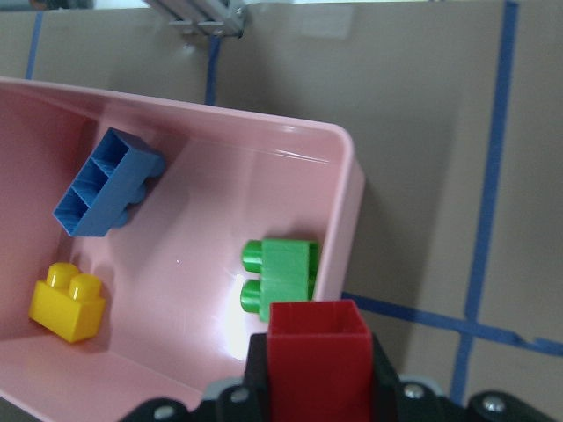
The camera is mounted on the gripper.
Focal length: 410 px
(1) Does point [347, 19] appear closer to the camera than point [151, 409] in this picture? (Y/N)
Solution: N
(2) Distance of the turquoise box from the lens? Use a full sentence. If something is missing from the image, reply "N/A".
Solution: N/A
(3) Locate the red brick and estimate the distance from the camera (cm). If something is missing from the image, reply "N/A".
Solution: [317, 368], 12.6cm
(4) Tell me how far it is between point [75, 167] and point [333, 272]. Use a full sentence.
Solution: The Euclidean distance from point [75, 167] to point [333, 272] measures 31.9cm.
